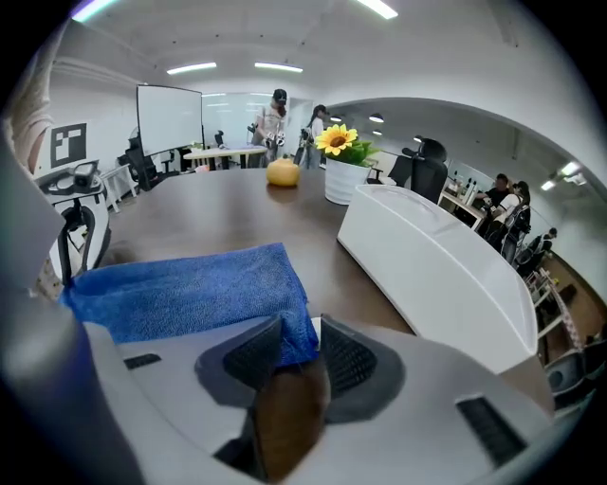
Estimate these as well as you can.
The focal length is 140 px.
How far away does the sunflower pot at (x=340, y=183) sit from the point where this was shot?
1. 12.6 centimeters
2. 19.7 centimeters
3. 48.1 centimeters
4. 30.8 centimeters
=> 4. 30.8 centimeters
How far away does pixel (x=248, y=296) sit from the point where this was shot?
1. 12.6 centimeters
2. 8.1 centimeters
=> 1. 12.6 centimeters
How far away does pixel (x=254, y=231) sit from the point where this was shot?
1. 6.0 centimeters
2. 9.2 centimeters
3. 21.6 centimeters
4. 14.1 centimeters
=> 3. 21.6 centimeters
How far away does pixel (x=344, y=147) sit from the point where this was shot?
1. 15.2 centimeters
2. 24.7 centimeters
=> 2. 24.7 centimeters
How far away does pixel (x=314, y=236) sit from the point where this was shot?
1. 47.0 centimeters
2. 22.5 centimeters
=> 2. 22.5 centimeters
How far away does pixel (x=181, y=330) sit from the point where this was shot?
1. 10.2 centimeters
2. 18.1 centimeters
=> 1. 10.2 centimeters
